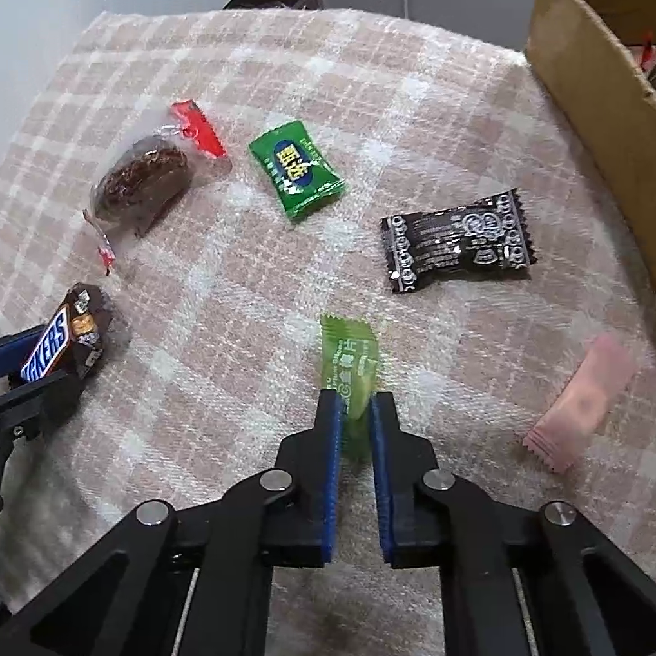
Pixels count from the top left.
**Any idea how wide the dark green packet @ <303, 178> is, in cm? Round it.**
Looks like 2 cm.

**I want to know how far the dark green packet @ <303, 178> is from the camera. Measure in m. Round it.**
Depth: 0.15 m.

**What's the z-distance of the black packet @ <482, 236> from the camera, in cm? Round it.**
The depth is 12 cm.

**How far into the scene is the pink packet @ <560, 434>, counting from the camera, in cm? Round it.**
11 cm from the camera.

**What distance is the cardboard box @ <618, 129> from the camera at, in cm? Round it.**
It's about 10 cm away.

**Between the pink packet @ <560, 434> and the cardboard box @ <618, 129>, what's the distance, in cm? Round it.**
The distance is about 10 cm.

